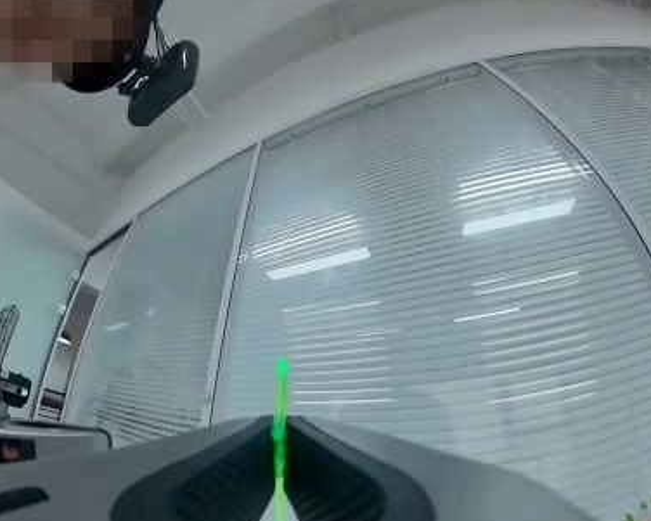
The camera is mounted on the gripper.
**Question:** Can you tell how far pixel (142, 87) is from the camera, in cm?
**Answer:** I'd say 22.3cm.

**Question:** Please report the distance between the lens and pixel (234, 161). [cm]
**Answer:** 124.1cm or so.

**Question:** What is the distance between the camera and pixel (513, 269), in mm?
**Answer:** I'd say 508mm.

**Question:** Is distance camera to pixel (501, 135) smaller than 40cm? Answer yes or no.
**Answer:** no

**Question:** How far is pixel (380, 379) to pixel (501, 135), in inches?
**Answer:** Just about 30.3in.

